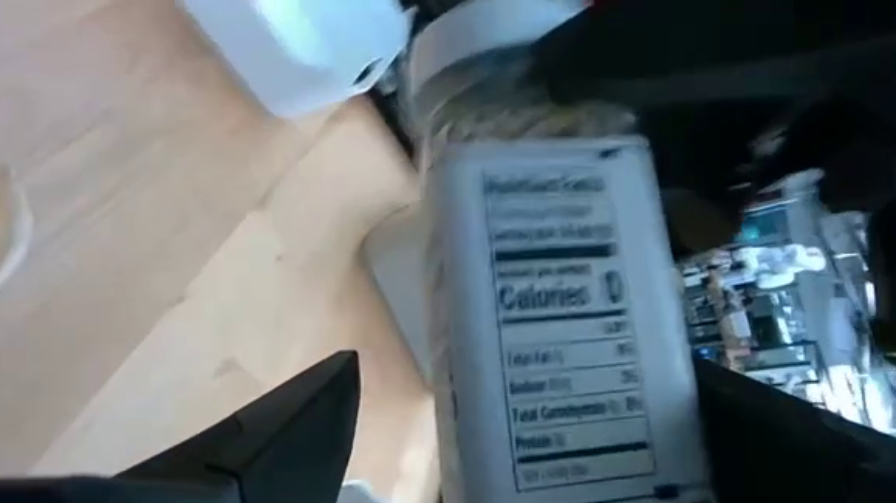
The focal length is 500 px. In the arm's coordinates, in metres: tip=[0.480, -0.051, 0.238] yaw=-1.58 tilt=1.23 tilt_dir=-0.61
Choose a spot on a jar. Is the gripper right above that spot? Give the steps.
Jar: at (576, 461)
Spot straight below the gripper: (497, 366)
Error right in the picture ≈ -0.011 m, ignoring height (the point only appears right of the landing spot because of the viewpoint)
Error up in the picture ≈ -0.024 m
Picture right, in the arm's axes = (cos(yaw), sin(yaw)) = (cos(-1.58), sin(-1.58)) = (-0.009, -1.000)
Picture up, in the arm's axes = (-sin(yaw), cos(yaw)) = (1.000, -0.009)
Move = error right × picture right + error up × picture up = -0.011 × (-0.009, -1.000) + (-0.024) × (1.000, -0.009) = (-0.024, 0.011) m
Target = tip + move = (0.480, -0.051) + (-0.024, 0.011) = (0.456, -0.040) m
Distance to move = √((-0.024)² + 0.011²) = 0.026 m
Lined up (within 0.02 m)? 0.026 ≥ 0.02, so no
